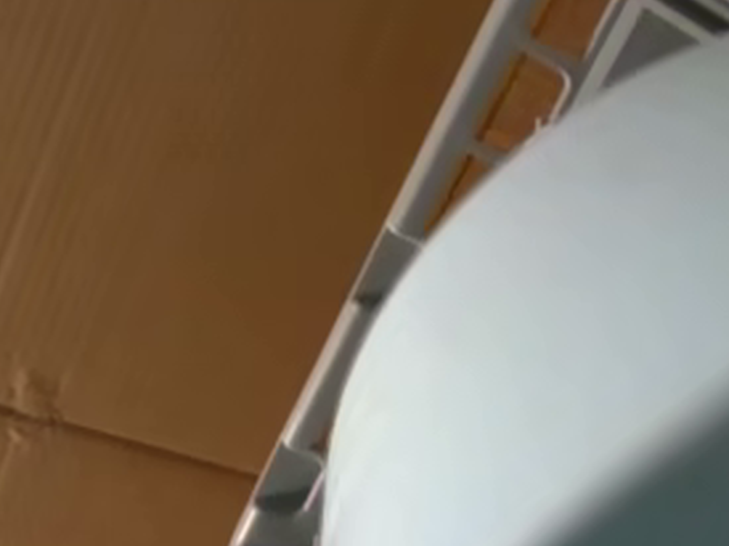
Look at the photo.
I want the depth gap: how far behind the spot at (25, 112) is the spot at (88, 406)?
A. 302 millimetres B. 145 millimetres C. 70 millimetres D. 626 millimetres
C

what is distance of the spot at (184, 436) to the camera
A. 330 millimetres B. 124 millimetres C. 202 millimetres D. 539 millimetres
D

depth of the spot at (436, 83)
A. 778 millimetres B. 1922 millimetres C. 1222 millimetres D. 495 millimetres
D

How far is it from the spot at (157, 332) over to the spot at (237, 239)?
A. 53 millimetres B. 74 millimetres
B

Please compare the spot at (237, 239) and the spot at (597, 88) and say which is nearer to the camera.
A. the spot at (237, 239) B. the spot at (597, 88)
B

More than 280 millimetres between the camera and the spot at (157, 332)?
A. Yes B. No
A

